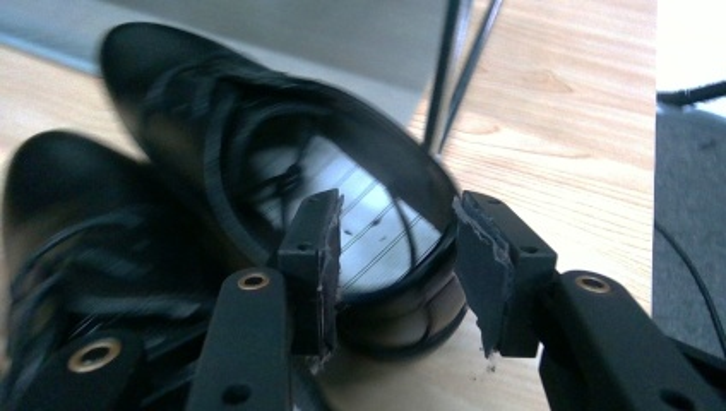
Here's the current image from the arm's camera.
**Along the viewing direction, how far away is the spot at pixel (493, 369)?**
Roughly 19.2 centimetres

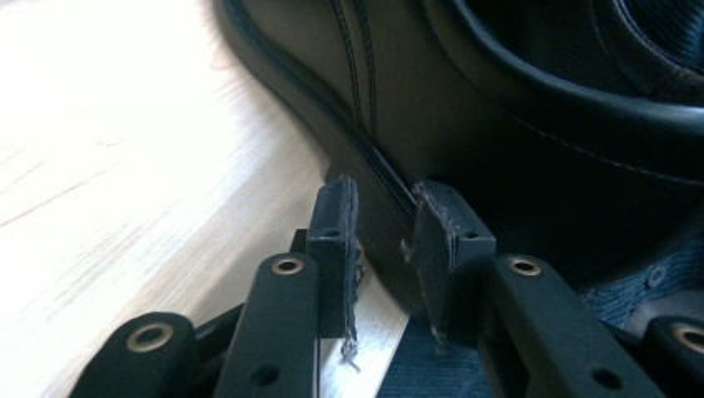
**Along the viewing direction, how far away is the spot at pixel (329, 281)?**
Roughly 7.8 centimetres

